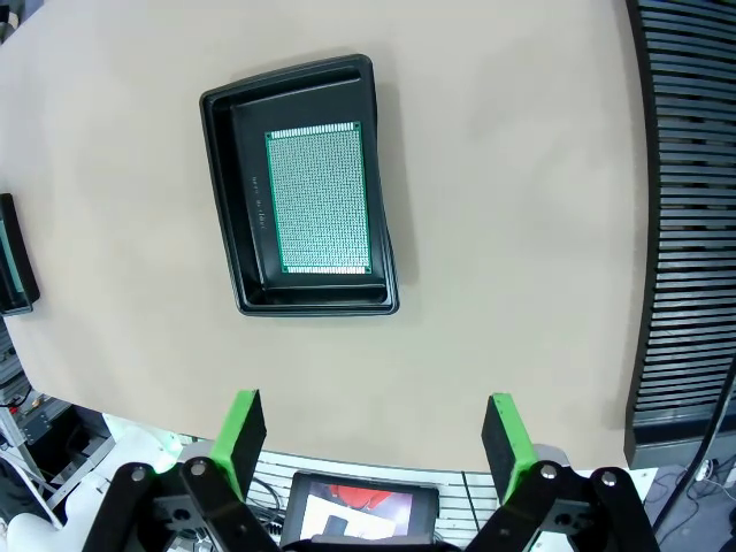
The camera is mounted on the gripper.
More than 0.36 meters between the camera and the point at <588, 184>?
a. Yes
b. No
b
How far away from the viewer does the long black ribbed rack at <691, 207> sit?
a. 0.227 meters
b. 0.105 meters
a
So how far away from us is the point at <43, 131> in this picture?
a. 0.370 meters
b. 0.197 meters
a
